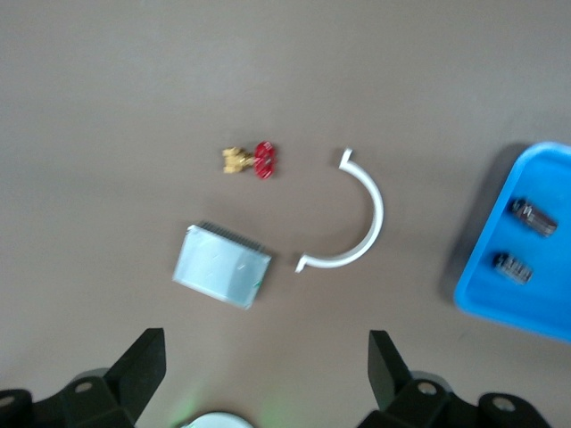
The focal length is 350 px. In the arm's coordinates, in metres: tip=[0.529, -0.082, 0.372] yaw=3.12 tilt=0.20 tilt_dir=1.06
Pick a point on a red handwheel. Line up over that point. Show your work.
Red handwheel: at (264, 155)
Where the gripper would land: (304, 194)
Error right in the picture ≈ -0.052 m
Error up in the picture ≈ 0.063 m
Picture right, in the arm's axes = (cos(yaw), sin(yaw)) = (cos(3.12), sin(3.12)) = (-1.000, 0.022)
Picture up, in the arm's axes = (-sin(yaw), cos(yaw)) = (-0.022, -1.000)
Move = error right × picture right + error up × picture up = -0.052 × (-1.000, 0.022) + 0.063 × (-0.022, -1.000) = (0.051, -0.064) m
Goal = tip + move = (0.529, -0.082) + (0.051, -0.064) = (0.580, -0.146) m
Length of the move = √(0.051² + (-0.064)²) = 0.082 m
Lined up already (within 0.02 m)? 0.082 ≥ 0.02, so no
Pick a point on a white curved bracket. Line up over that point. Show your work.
White curved bracket: at (350, 167)
Where the gripper would land: (304, 194)
Error right in the picture ≈ 0.066 m
Error up in the picture ≈ 0.043 m
Picture right, in the arm's axes = (cos(yaw), sin(yaw)) = (cos(3.12), sin(3.12)) = (-1.000, 0.022)
Picture up, in the arm's axes = (-sin(yaw), cos(yaw)) = (-0.022, -1.000)
Move = error right × picture right + error up × picture up = 0.066 × (-1.000, 0.022) + 0.043 × (-0.022, -1.000) = (-0.067, -0.042) m
Goal = tip + move = (0.529, -0.082) + (-0.067, -0.042) = (0.462, -0.124) m
Length of the move = √((-0.067)² + (-0.042)²) = 0.079 m
Lined up already (within 0.02 m)? 0.079 ≥ 0.02, so no
